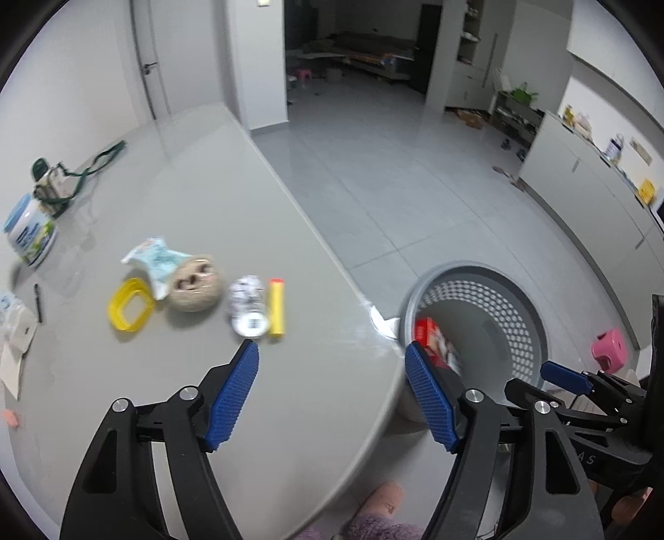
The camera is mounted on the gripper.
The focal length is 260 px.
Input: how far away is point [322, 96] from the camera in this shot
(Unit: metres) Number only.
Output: 2.744
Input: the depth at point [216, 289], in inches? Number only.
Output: 10.4
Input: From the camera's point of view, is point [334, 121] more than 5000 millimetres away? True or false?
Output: false
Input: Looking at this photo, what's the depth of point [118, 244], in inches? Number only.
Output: 13.2
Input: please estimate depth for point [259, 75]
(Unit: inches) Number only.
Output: 61.2
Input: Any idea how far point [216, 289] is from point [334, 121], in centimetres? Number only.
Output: 251.1
